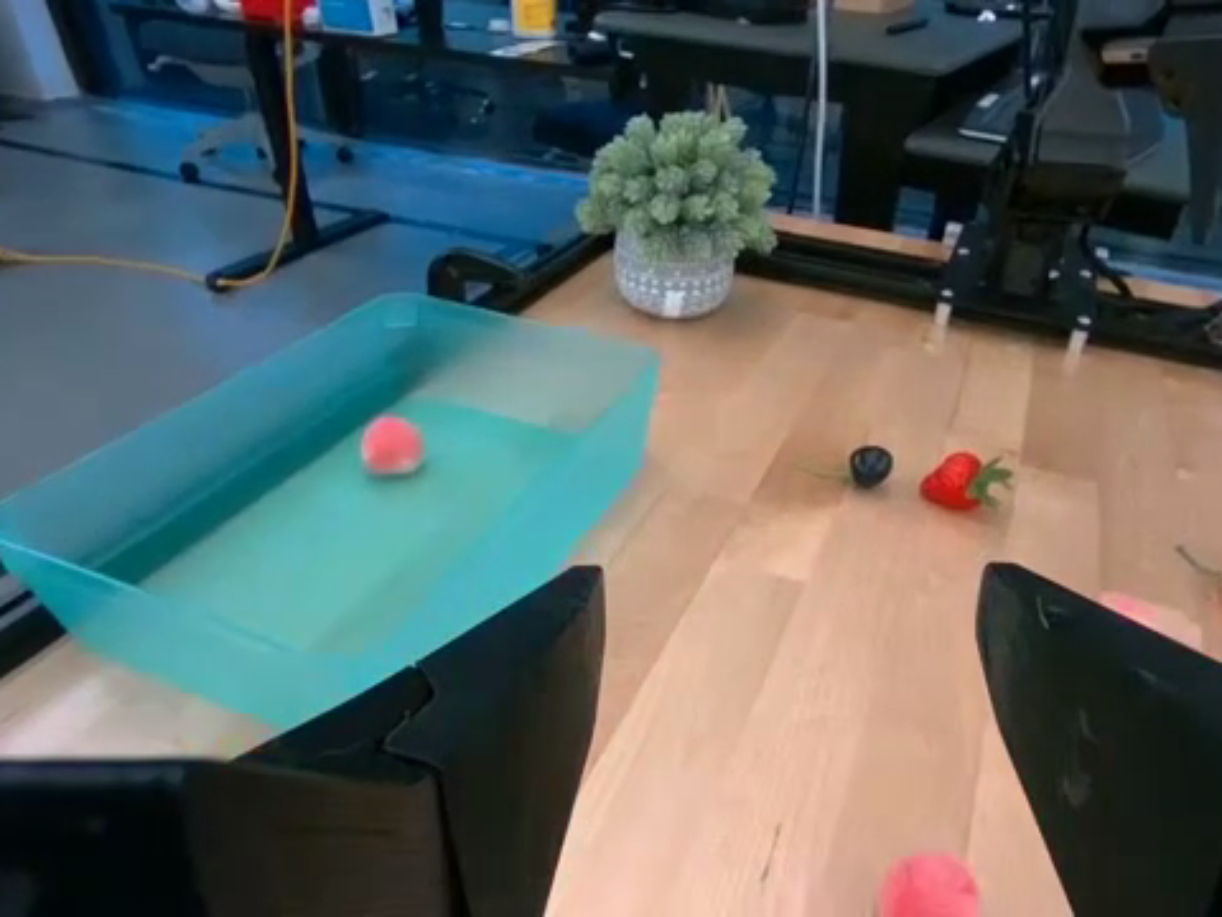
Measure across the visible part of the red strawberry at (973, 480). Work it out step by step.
True span ≈ 4.7 cm
Edge pixels: (922, 480), (1009, 480)
Span in pixels = 1009 − 922 = 87 px
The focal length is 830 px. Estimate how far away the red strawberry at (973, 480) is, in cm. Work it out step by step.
Distance = focal length × true span / span in pixels = 830 × 4.7 / 87 = 44.8 cm
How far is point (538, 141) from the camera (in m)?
3.496
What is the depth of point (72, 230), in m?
3.237
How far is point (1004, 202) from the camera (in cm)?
63.3
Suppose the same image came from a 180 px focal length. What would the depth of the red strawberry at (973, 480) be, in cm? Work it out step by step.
Distance = focal length × true span / span in pixels = 180 × 4.7 / 87 = 9.7 cm
